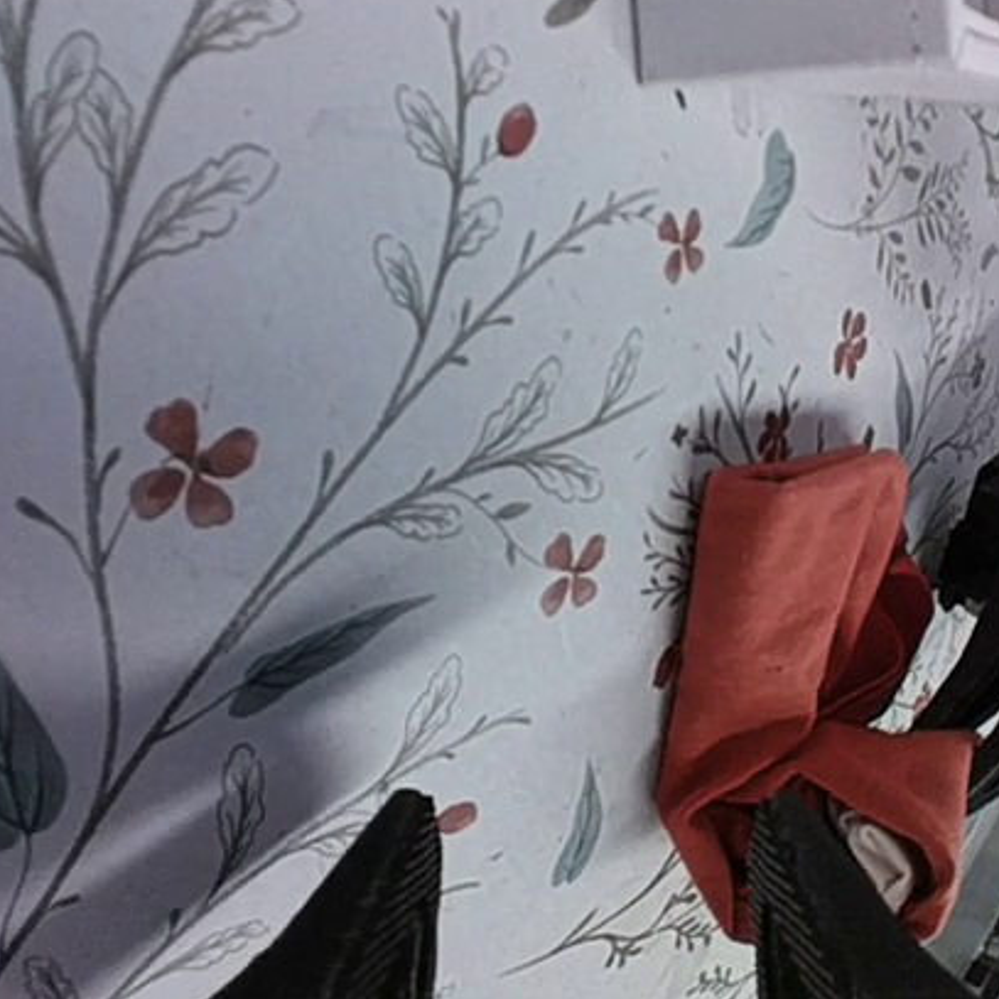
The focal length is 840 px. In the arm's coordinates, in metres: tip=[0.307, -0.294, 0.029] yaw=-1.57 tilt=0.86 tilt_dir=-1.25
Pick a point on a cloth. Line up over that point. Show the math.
Cloth: at (811, 607)
Spot straight below the gripper: (453, 742)
Gap right in the image ≈ 0.071 m
Gap up in the image ≈ 0.002 m
Image right, in the arm's axes = (cos(yaw), sin(yaw)) = (cos(-1.57), sin(-1.57)) = (0.001, -1.000)
Image up, in the arm's axes = (-sin(yaw), cos(yaw)) = (1.000, 0.001)
Move = gap right × image right + gap up × image up = 0.071 × (0.001, -1.000) + 0.002 × (1.000, 0.001) = (0.002, -0.071) m
New position = tip + move = (0.307, -0.294) + (0.002, -0.071) = (0.309, -0.365) m
Length of the move = √(0.002² + (-0.071)²) = 0.071 m
Lined up before the move (within 0.02 m)? 0.071 ≥ 0.02, so no
